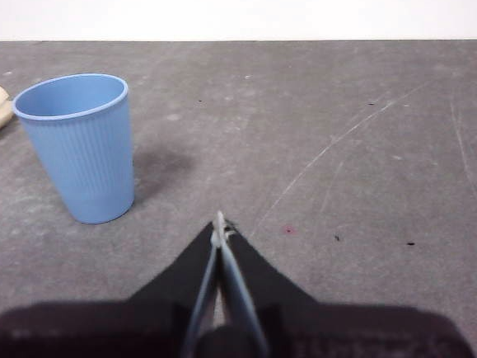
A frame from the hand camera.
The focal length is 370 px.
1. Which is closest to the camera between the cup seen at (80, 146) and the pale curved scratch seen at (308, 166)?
The cup.
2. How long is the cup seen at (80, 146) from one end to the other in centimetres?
About 12.0 centimetres.
